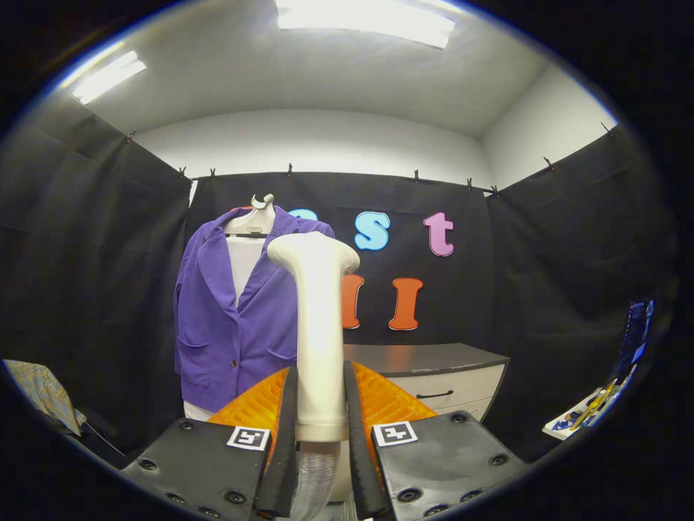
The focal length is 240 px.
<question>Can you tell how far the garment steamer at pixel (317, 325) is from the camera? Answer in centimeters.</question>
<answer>It's roughly 14.0 centimeters from the lens.</answer>
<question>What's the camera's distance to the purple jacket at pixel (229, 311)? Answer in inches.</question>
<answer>The purple jacket at pixel (229, 311) sits about 19.5 inches away.</answer>
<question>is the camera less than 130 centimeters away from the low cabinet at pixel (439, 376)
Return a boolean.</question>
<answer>True</answer>
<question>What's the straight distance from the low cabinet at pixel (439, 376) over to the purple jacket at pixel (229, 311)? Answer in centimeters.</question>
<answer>Around 59.5 centimeters, point to point.</answer>
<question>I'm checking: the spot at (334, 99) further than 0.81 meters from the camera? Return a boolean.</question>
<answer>True</answer>
